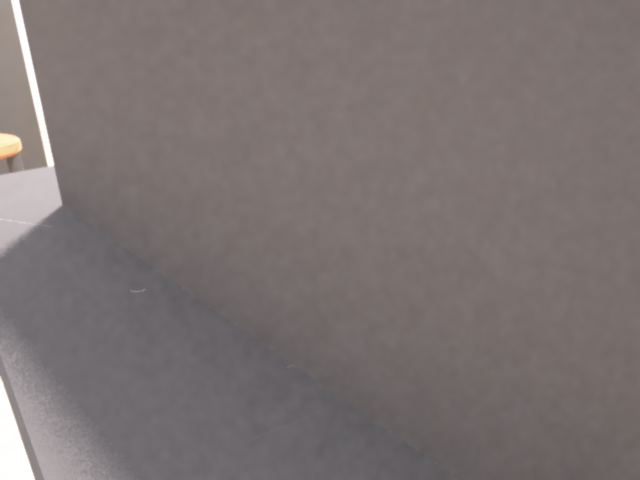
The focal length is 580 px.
### Work out whether pixel 516,279 or pixel 622,203 is the more distant one. Tell me briefly.
Pixel 516,279, it's more distant.

### Need depth of pixel 426,285 from the camera. Report lengths in millimetres. Tell me briefly.
I'd say 162 mm.

### Please determine how far apart pixel 224,174 and pixel 426,285 are. Report lengths in millimetres. Tell me briefly.
About 99 mm, straight-line.

### i need the depth for pixel 215,120
Report lengths in millimetres. Tell me briefly.
I'd estimate 218 mm.

### Tell me the distance from the viewpoint to pixel 224,174. Report lengths in millimetres. Tell me briefly.
Its depth is about 225 mm.

### is pixel 240,310 behind pixel 562,200 depth-wise
True or false?
true

